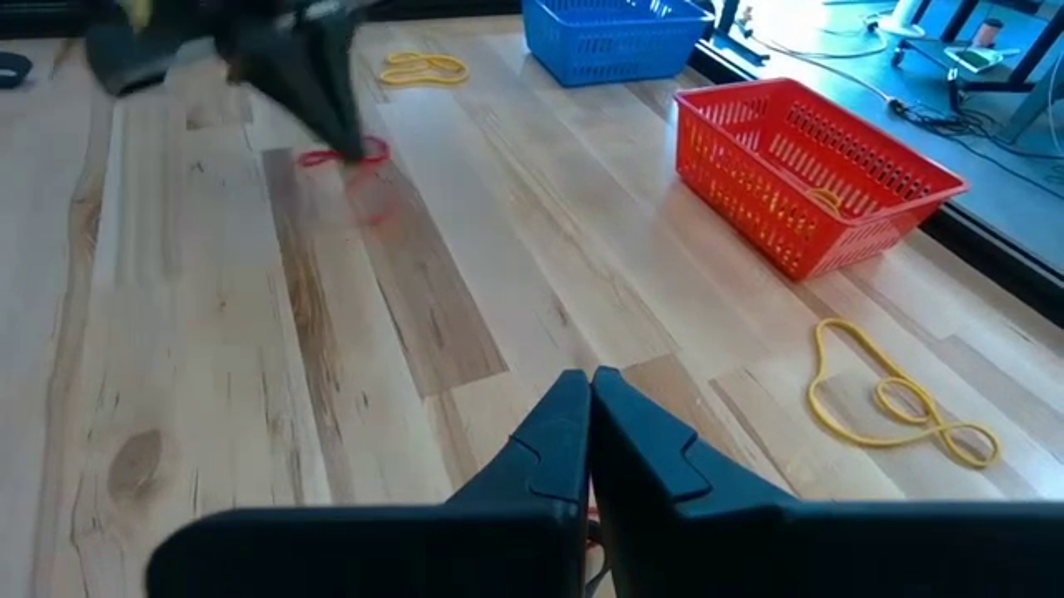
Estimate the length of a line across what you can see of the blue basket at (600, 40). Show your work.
Physical span ≈ 15.3 cm
Opposite edges: (527, 43), (694, 43)
Apparent span = 694 - 527 = 167 px
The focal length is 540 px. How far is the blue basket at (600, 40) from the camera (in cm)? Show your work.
Depth = focal length × physical span / apparent span = 540 × 15.3 / 167 = 49.5 cm
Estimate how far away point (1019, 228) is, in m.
1.996
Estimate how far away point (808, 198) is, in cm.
29.0
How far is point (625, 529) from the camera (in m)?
0.075
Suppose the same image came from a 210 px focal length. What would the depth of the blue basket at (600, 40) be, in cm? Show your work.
Depth = focal length × physical span / apparent span = 210 × 15.3 / 167 = 19.2 cm
